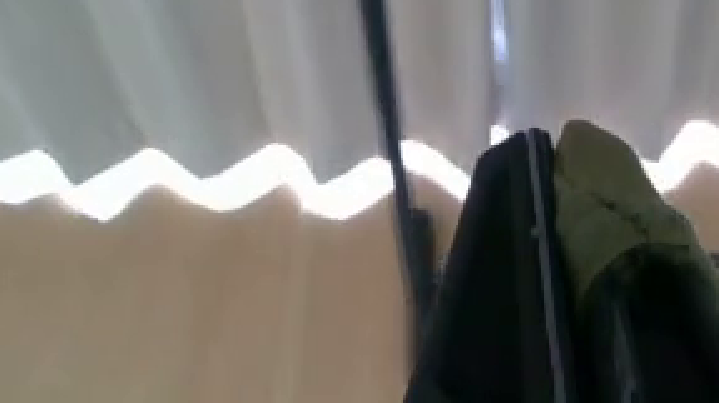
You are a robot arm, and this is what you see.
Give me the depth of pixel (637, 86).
100.7 cm
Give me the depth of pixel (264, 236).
115.5 cm
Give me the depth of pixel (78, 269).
117.8 cm
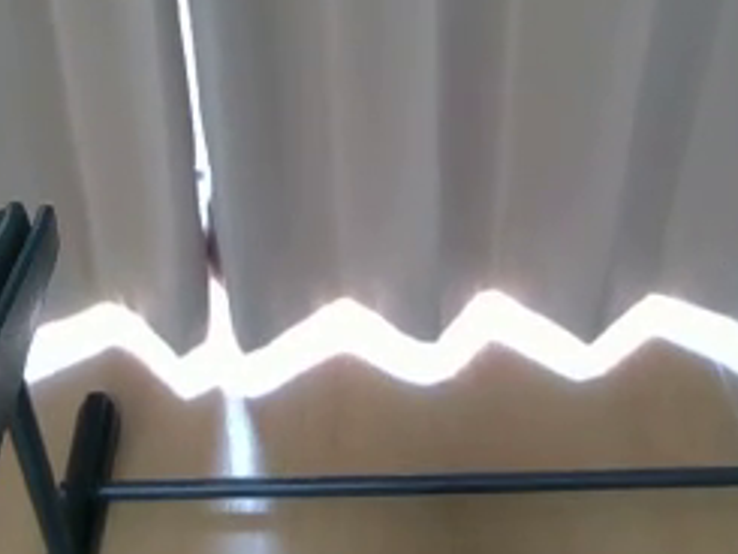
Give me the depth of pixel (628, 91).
83.8 cm
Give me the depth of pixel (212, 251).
95.9 cm
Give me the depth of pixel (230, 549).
86.7 cm
